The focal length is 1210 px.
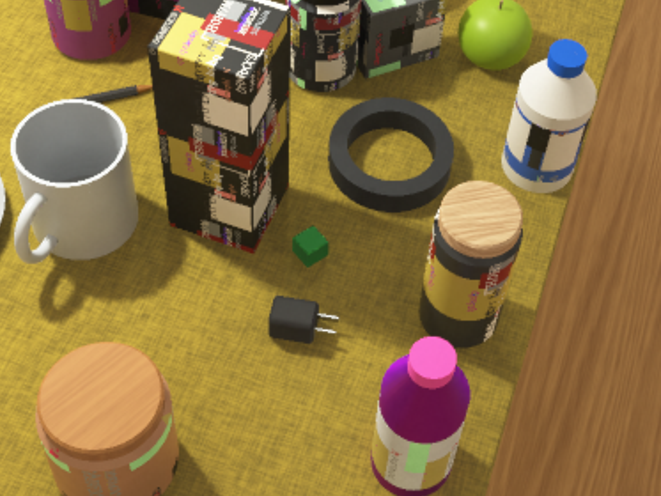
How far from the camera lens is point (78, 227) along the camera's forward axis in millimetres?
939

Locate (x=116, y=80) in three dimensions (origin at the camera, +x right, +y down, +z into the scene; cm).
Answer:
(-18.8, -14.9, 108.0)

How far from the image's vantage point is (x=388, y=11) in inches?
40.49

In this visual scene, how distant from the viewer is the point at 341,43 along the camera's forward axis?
1.027m

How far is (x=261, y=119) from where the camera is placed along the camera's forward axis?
34.23 inches

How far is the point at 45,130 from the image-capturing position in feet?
3.126

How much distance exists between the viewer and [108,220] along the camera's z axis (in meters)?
0.947

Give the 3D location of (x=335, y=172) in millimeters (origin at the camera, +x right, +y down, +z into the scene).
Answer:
(5, -63, 1012)

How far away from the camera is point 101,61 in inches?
42.99

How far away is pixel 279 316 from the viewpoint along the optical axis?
0.920 meters

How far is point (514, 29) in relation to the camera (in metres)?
1.057
